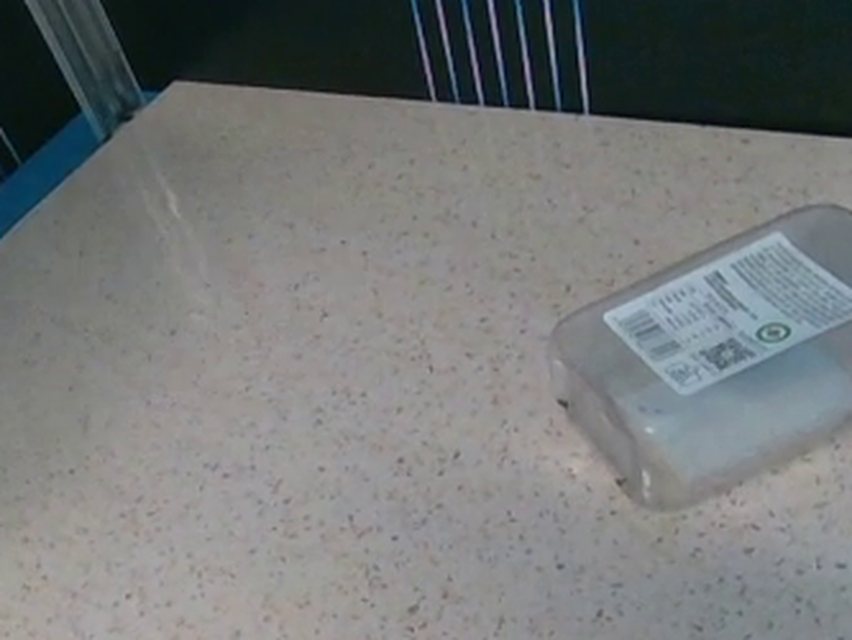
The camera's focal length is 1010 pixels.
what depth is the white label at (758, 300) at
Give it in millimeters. 401 mm
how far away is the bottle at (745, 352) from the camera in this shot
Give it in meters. 0.384 m
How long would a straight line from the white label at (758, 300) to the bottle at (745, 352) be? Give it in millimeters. 31 mm
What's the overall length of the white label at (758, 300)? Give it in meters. 0.081 m
